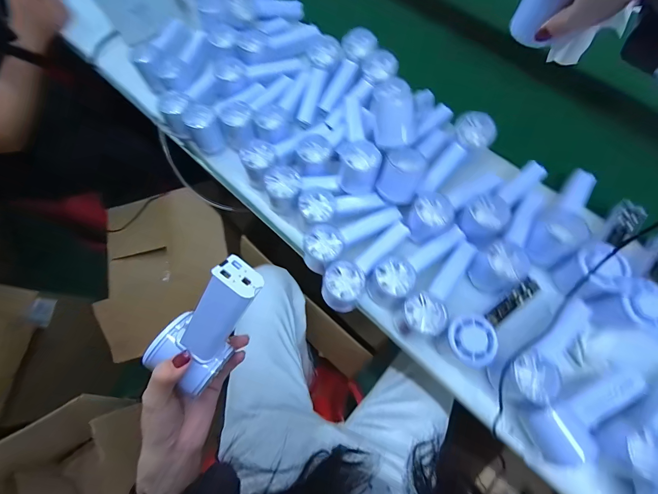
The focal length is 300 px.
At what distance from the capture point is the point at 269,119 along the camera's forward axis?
18.98 inches

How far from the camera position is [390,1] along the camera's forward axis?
25.30 inches

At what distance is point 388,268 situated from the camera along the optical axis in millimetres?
408

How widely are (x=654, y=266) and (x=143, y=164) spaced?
1.955m

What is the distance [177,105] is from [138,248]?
0.626 metres

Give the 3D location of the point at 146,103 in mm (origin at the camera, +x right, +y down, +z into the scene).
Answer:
(-336, -264, 554)

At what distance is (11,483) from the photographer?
607 mm

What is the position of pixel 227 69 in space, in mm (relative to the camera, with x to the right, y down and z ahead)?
(-176, -307, 522)

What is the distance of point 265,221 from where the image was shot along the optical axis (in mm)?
509

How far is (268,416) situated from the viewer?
49.6 cm

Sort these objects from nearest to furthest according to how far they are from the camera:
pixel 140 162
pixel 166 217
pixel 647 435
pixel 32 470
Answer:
pixel 647 435, pixel 32 470, pixel 166 217, pixel 140 162

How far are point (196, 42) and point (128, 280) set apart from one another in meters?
0.675

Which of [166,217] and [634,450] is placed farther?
[166,217]

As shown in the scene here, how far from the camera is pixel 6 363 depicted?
74.9 centimetres

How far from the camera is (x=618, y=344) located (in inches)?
15.38

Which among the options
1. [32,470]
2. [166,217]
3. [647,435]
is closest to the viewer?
[647,435]

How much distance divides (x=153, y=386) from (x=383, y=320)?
0.961ft

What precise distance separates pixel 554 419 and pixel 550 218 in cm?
24.5

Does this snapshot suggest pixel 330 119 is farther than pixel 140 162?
No

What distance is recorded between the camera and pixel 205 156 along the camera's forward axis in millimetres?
530

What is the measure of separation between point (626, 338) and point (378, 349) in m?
0.449

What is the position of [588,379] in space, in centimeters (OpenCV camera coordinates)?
(31.4, 16.1, 36.6)

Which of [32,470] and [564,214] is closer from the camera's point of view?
[564,214]
